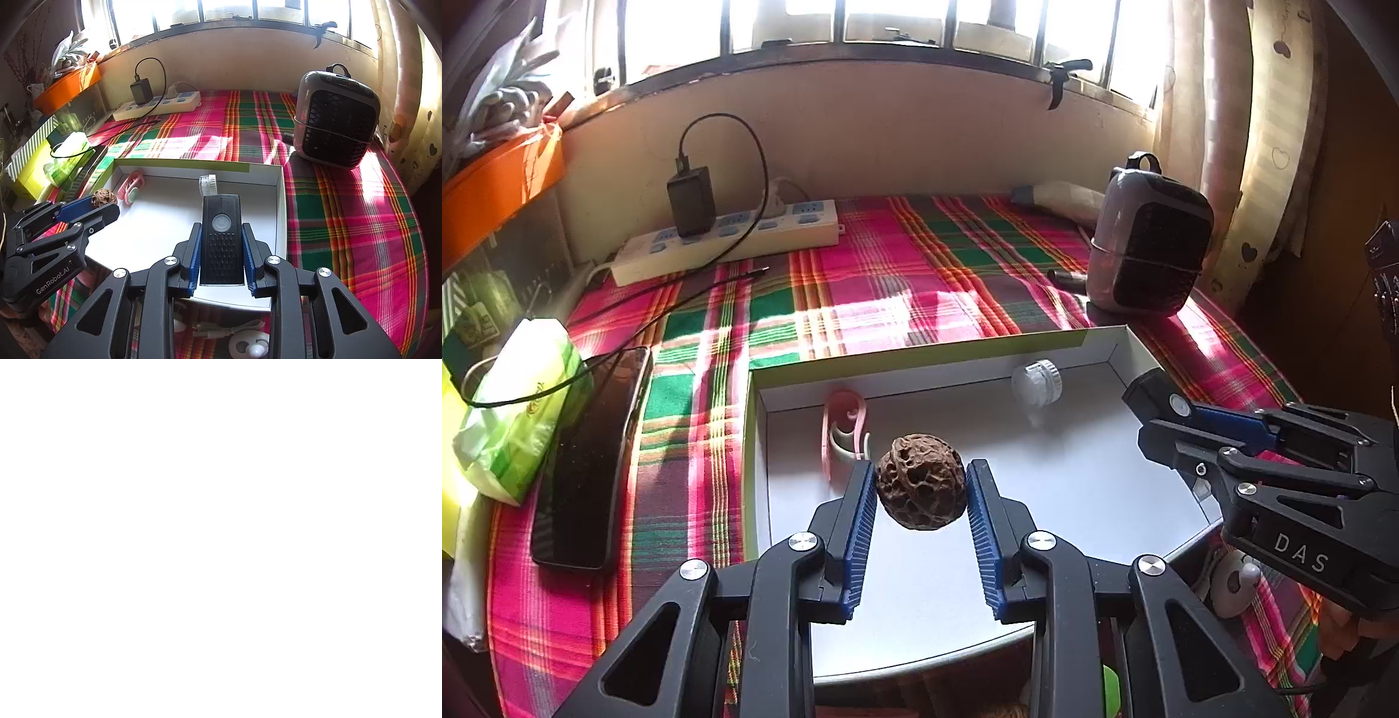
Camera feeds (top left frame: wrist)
Q: How far does the white cap at (208, 184) lie from the point of view of this shot?
A: 7.2 inches
Q: Which of the plaid-covered bench at (344, 220) and the spot at pixel (231, 51) is the camera farther from?
A: the spot at pixel (231, 51)
Q: Quick one: the black torch at (221, 240) or the spot at pixel (253, 139), which is farther out from the camera?
A: the spot at pixel (253, 139)
Q: The spot at pixel (192, 179) vs the spot at pixel (229, 117): is the first one farther from the camera?
A: no
Q: How far from the camera would you say the spot at pixel (101, 274) is?
A: 5.8 inches
Q: Depth of the spot at pixel (166, 220) from the viewer?
A: 7.4 inches
